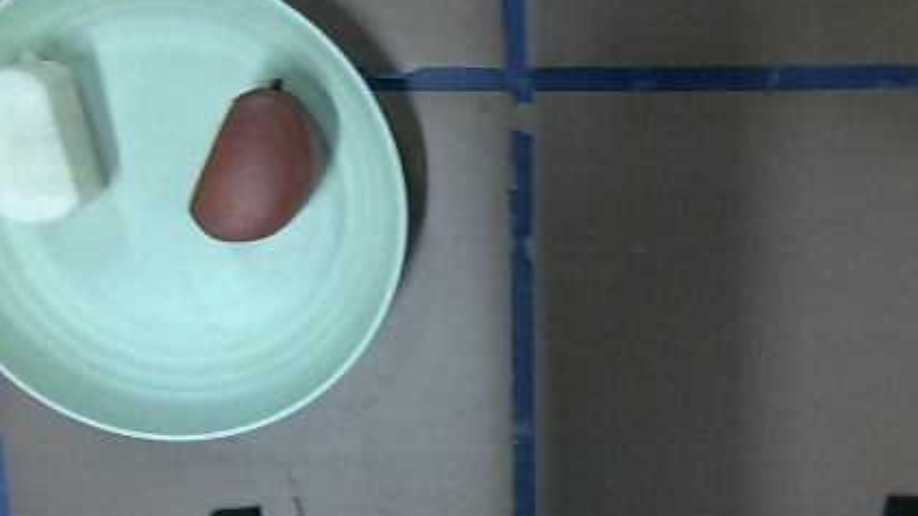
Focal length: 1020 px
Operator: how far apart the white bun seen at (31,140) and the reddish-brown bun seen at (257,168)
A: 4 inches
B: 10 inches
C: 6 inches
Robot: A
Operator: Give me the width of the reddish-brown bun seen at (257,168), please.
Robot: 2 inches
